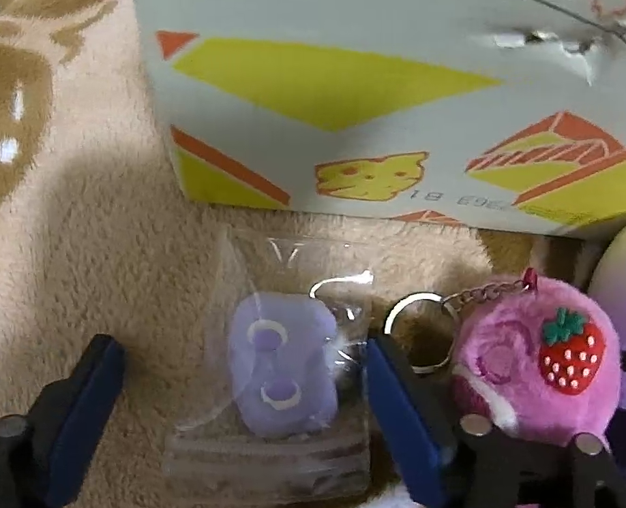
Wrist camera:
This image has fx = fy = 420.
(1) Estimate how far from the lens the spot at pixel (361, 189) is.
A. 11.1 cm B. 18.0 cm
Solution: A. 11.1 cm
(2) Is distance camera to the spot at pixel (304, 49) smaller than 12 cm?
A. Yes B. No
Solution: A. Yes
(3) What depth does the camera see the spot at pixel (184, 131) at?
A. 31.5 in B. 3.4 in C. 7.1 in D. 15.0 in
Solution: B. 3.4 in
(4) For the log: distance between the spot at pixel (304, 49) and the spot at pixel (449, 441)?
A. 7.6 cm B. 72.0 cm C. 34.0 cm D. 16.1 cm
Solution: A. 7.6 cm
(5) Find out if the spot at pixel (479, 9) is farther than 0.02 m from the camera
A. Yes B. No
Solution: A. Yes
